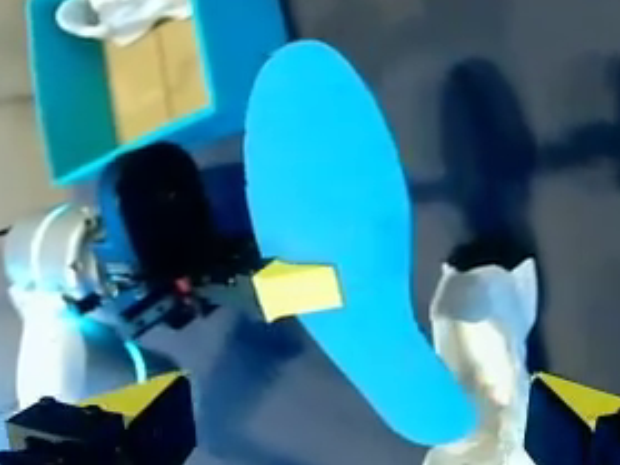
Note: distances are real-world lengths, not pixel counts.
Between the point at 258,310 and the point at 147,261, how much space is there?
0.258 feet

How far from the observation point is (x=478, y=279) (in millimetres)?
365

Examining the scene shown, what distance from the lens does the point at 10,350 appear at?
5.237 feet

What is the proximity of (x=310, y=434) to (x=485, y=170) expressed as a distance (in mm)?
461

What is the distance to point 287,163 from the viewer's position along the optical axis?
0.743 ft

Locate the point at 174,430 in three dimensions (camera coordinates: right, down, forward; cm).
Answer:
(-3.1, 4.5, 9.6)

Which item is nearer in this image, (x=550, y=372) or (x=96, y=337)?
(x=96, y=337)

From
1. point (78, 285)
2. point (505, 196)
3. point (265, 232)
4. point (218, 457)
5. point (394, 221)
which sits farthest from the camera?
point (218, 457)

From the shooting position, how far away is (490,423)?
1.245ft

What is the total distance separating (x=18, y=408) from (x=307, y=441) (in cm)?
174.4

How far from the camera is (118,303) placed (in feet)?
0.815

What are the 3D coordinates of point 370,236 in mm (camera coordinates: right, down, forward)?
(28, 2, 214)

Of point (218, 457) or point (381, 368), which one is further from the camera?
point (218, 457)

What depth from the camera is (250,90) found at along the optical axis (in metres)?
0.431

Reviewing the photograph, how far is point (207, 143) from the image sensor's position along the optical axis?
60.7 centimetres

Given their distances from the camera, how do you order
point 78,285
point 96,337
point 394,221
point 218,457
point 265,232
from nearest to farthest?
1. point 394,221
2. point 265,232
3. point 78,285
4. point 96,337
5. point 218,457

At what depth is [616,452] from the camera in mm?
65

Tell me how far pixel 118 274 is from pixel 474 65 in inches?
13.72

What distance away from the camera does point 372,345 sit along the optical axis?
0.790ft

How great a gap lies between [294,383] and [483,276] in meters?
0.363

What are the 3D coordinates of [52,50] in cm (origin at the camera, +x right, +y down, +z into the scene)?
(-40.7, -27.2, 60.6)

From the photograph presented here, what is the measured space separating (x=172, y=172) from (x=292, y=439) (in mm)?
536

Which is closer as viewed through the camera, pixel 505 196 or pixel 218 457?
pixel 505 196
